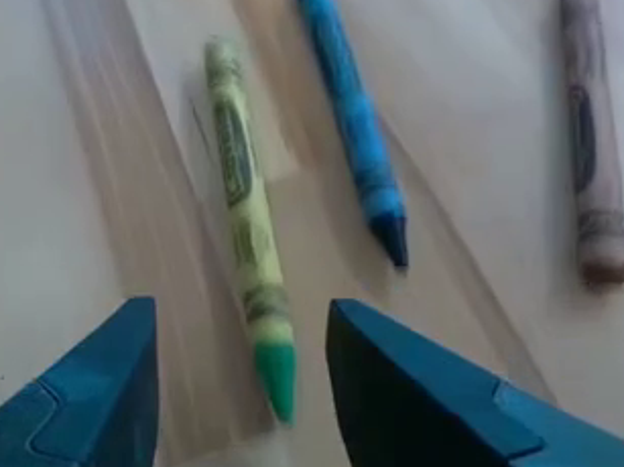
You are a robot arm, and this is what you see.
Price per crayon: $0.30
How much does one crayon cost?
$0.30
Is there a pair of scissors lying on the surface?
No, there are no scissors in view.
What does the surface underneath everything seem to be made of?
Wood, or something wood-look
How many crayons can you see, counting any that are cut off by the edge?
There are three crayons.
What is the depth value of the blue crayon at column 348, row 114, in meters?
It's about 0.136 m away.
